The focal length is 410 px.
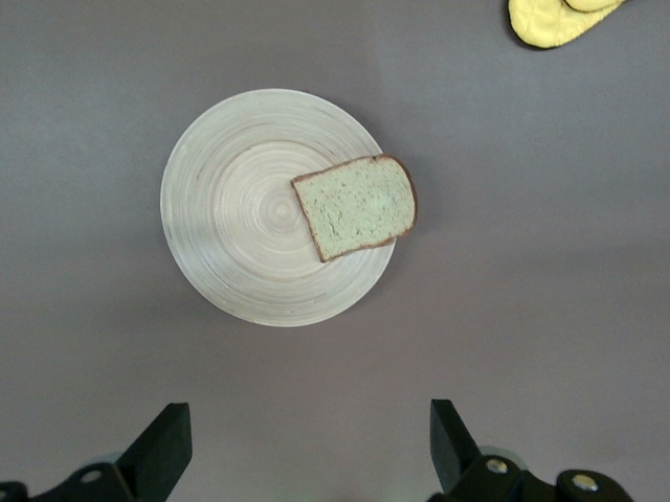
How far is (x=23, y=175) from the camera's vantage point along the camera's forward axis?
543mm

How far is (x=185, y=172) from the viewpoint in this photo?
0.510m

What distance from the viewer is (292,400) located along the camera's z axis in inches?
24.41

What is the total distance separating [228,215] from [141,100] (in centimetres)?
18.3

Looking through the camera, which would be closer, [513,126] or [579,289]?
[513,126]

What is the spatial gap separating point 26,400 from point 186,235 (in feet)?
1.288

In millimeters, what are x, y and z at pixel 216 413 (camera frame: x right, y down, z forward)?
(-190, 246, 627)

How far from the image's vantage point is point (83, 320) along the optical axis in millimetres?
593

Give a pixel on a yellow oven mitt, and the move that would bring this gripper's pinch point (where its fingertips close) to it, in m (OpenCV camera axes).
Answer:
[555, 18], offset (0.264, -0.340, 0.305)

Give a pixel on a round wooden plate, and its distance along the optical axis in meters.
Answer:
(236, 225), 0.545 meters

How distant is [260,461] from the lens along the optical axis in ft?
2.122

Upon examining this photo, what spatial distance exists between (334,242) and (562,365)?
390 mm

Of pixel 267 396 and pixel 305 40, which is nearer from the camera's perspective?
pixel 305 40

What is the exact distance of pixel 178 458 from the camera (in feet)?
0.458

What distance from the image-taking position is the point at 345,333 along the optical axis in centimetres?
59.3

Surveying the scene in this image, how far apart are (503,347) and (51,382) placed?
0.685 m

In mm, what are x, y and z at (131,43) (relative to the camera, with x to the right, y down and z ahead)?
(-258, -265, 501)

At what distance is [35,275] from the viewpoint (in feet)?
1.893
